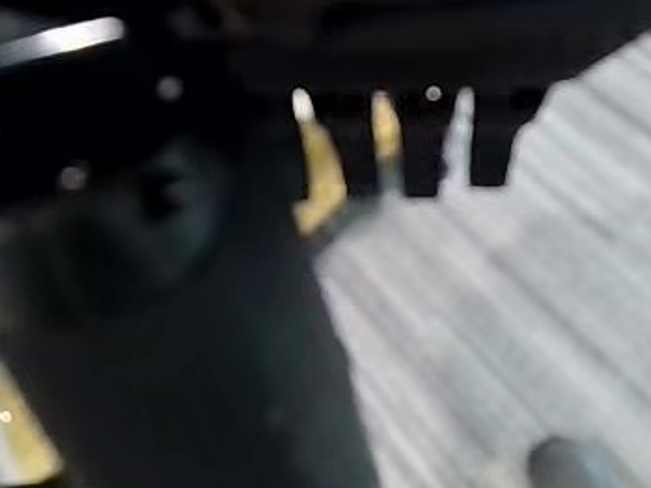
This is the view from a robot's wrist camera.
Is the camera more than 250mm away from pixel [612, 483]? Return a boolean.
true
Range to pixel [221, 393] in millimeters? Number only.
75
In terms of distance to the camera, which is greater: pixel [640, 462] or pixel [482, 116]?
pixel [640, 462]
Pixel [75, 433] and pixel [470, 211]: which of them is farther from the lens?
pixel [470, 211]
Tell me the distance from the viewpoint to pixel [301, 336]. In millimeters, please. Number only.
81
